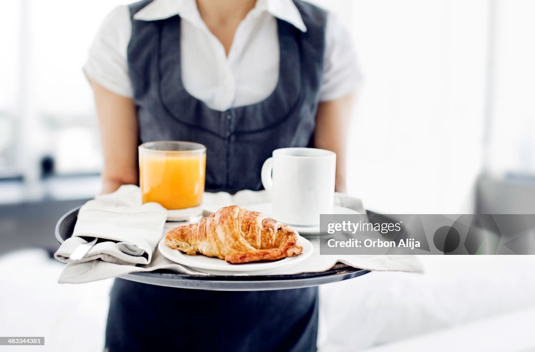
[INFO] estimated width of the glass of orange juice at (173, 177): 3.7 in.
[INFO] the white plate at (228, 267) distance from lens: 27.2 in.
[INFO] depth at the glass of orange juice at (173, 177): 35.2 in.
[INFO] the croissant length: 5.9 in.
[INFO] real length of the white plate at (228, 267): 6.1 in.
